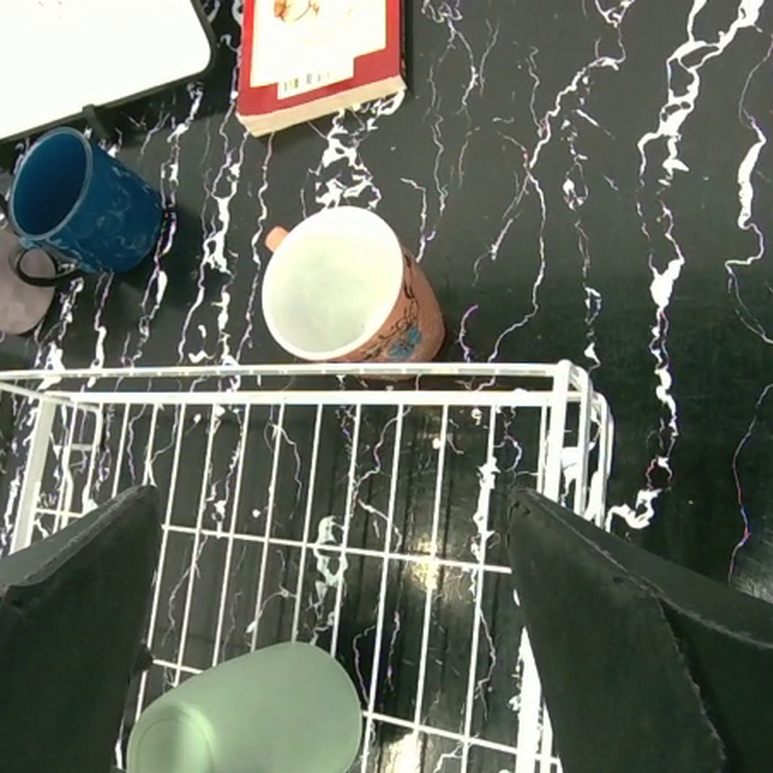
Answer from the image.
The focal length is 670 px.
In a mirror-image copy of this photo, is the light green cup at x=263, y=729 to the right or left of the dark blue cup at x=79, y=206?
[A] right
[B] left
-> [B] left
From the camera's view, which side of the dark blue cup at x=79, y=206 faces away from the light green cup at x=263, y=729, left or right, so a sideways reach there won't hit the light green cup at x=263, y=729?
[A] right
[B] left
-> [B] left
